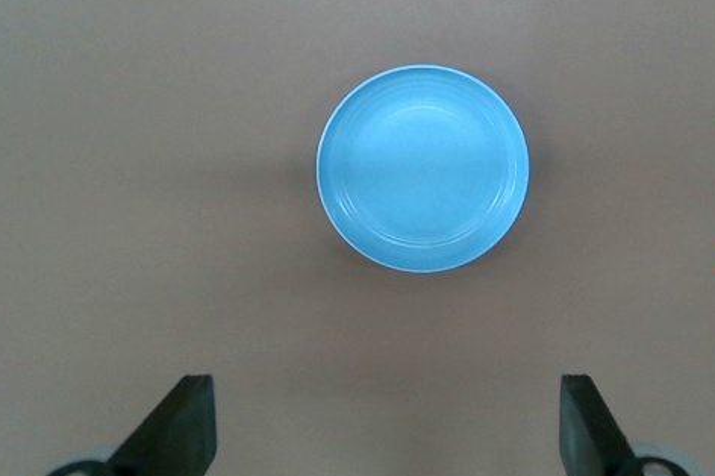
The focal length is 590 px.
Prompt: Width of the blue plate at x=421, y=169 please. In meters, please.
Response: 0.196 meters

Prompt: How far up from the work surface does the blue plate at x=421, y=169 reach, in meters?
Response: 0.023 meters

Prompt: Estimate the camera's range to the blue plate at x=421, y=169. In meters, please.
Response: 0.565 meters

